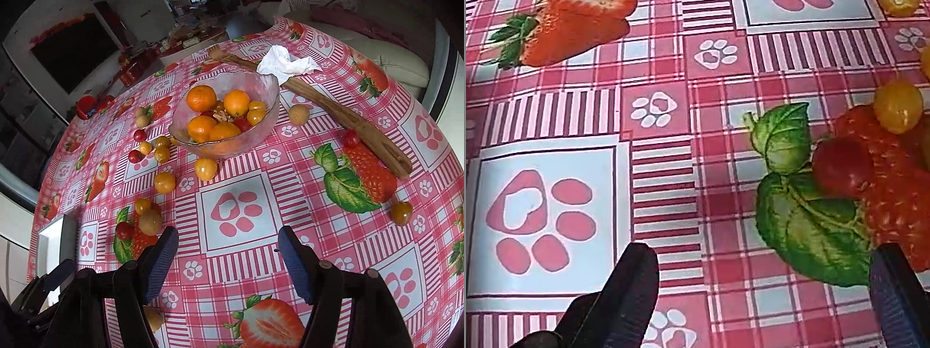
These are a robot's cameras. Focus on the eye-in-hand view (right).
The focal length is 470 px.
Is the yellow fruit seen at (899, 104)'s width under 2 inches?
Yep
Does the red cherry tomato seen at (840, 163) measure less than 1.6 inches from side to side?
Yep
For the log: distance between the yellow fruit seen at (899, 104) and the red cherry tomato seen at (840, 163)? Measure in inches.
1.5 inches
